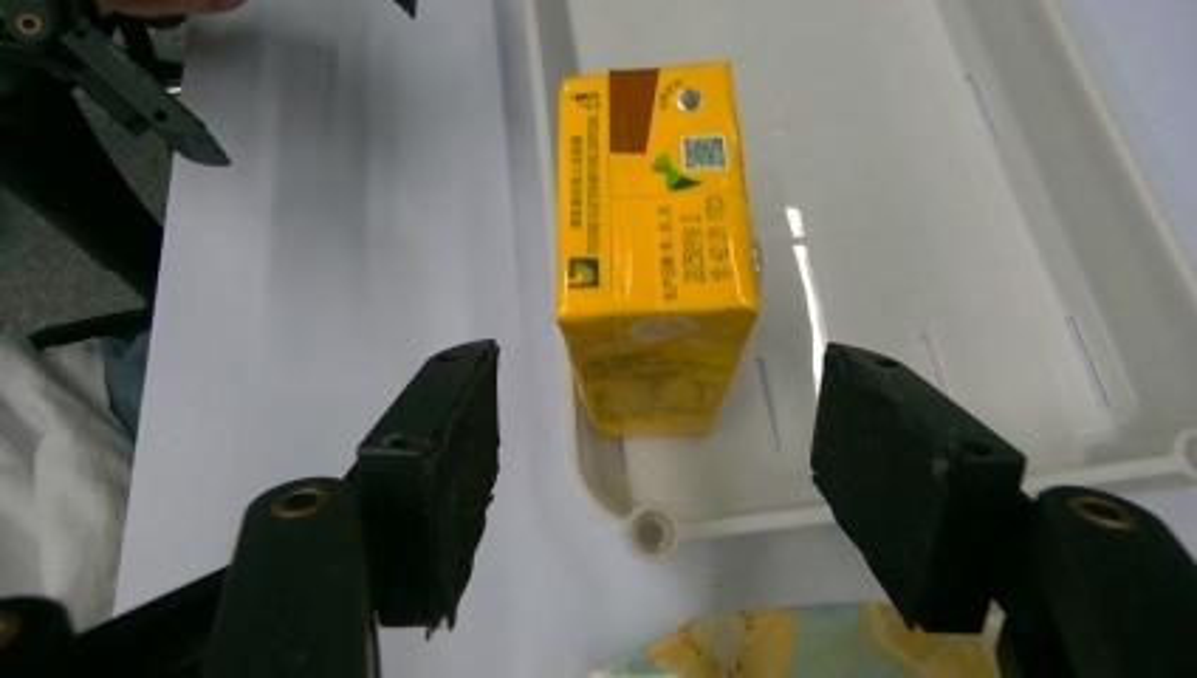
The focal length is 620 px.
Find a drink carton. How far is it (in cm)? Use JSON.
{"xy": [656, 247], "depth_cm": 12.6}
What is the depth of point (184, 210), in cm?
26.9
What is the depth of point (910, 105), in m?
0.268
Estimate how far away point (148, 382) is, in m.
0.241
